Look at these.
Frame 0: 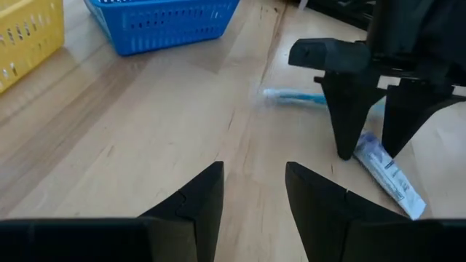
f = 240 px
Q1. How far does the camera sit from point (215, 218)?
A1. 8.4 centimeters

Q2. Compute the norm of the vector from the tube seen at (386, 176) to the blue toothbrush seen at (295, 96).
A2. 11.5 centimeters

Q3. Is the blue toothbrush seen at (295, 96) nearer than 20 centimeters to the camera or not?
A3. No

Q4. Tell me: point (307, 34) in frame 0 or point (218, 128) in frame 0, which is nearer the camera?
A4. Point (218, 128) in frame 0

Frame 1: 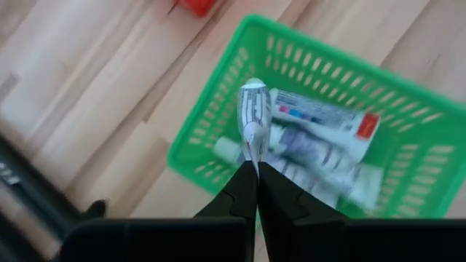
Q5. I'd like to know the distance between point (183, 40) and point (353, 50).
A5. 15.0 centimeters

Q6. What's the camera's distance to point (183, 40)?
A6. 22.1 centimeters

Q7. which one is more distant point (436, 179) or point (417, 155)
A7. Point (417, 155)

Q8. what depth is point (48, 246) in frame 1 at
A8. 22.2 centimeters

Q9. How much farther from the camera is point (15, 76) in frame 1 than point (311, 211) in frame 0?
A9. 16.9 centimeters

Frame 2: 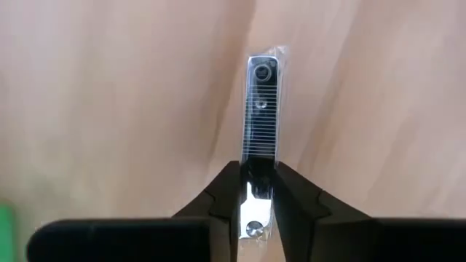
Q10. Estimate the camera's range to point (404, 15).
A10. 11.3 centimeters

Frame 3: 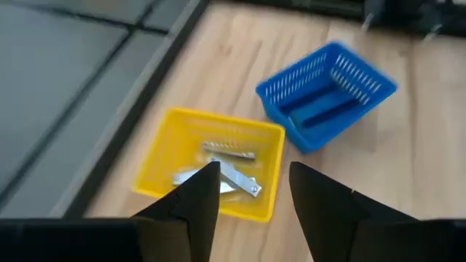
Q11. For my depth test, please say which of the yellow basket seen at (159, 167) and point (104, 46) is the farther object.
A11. Point (104, 46)

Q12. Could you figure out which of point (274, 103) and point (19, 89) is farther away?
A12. Point (19, 89)

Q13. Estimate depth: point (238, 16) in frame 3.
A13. 44.6 centimeters

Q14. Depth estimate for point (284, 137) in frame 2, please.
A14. 12.5 centimeters

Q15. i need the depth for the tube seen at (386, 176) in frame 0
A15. 20.9 centimeters

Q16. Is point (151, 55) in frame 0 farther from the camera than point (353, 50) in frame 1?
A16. Yes

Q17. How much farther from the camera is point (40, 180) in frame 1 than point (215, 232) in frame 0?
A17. 14.1 centimeters

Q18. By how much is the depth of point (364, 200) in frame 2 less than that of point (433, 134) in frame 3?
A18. 17.7 centimeters

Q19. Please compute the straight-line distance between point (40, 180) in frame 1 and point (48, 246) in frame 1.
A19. 6.3 centimeters

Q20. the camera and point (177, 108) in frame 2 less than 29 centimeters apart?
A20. Yes

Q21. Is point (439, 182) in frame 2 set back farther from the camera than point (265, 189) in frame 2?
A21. Yes

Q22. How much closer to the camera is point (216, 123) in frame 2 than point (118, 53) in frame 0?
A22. 10.6 centimeters

